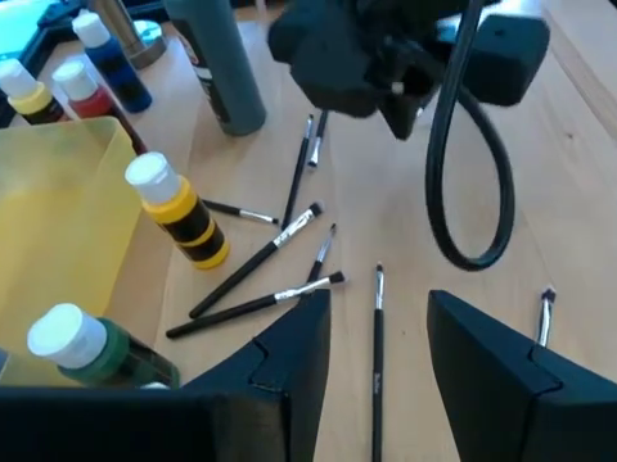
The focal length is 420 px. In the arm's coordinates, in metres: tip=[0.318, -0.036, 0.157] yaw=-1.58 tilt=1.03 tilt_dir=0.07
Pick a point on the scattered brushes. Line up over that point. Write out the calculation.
Scattered brushes: at (268, 299)
Spot straight below the gripper: (396, 445)
Gap right in the picture ≈ -0.082 m
Gap up in the picture ≈ 0.095 m
Picture right, in the arm's axes = (cos(yaw), sin(yaw)) = (cos(-1.58), sin(-1.58)) = (-0.009, -1.000)
Picture up, in the arm's axes = (-sin(yaw), cos(yaw)) = (1.000, -0.009)
Move = gap right × picture right + gap up × picture up = -0.082 × (-0.009, -1.000) + 0.095 × (1.000, -0.009) = (0.096, 0.081) m
New position = tip + move = (0.318, -0.036) + (0.096, 0.081) = (0.414, 0.045) m
Distance to move = √(0.096² + 0.081²) = 0.126 m
Already lined up (within 0.02 m)? 0.126 ≥ 0.02, so no
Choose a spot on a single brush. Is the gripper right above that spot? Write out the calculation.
Single brush: at (377, 326)
Spot straight below the gripper: (396, 445)
Gap right in the picture ≈ -0.007 m
Gap up in the picture ≈ 0.071 m
Picture right, in the arm's axes = (cos(yaw), sin(yaw)) = (cos(-1.58), sin(-1.58)) = (-0.009, -1.000)
Picture up, in the arm's axes = (-sin(yaw), cos(yaw)) = (1.000, -0.009)
Move = gap right × picture right + gap up × picture up = -0.007 × (-0.009, -1.000) + 0.071 × (1.000, -0.009) = (0.071, 0.006) m
New position = tip + move = (0.318, -0.036) + (0.071, 0.006) = (0.389, -0.030) m
Distance to move = √(0.071² + 0.006²) = 0.071 m
Lined up (within 0.02 m)? 0.071 ≥ 0.02, so no
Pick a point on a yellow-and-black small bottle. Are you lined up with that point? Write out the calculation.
Yellow-and-black small bottle: at (176, 209)
Spot straight below the gripper: (396, 445)
Gap right in the picture ≈ -0.130 m
Gap up in the picture ≈ 0.131 m
Picture right, in the arm's axes = (cos(yaw), sin(yaw)) = (cos(-1.58), sin(-1.58)) = (-0.009, -1.000)
Picture up, in the arm's axes = (-sin(yaw), cos(yaw)) = (1.000, -0.009)
Move = gap right × picture right + gap up × picture up = -0.130 × (-0.009, -1.000) + 0.131 × (1.000, -0.009) = (0.132, 0.129) m
New position = tip + move = (0.318, -0.036) + (0.132, 0.129) = (0.450, 0.093) m
Distance to move = √(0.132² + 0.129²) = 0.185 m
Lined up (within 0.02 m)? 0.185 ≥ 0.02, so no
